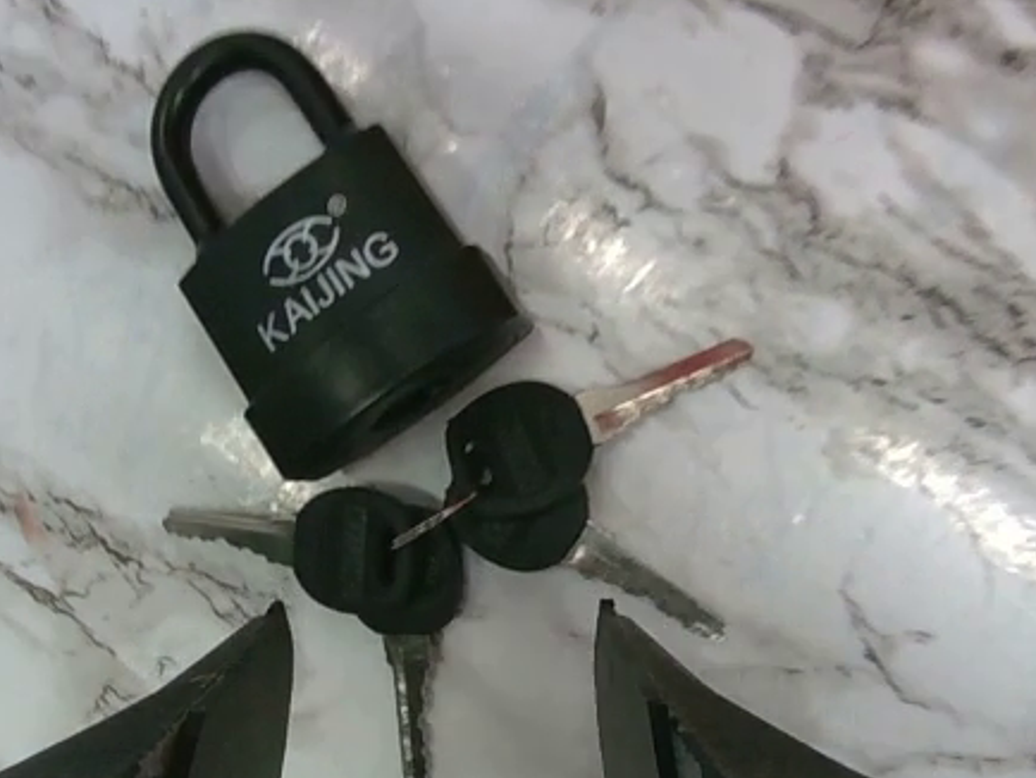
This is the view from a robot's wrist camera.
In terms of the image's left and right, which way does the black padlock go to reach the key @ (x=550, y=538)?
right

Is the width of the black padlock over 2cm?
yes

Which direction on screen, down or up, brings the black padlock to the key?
down

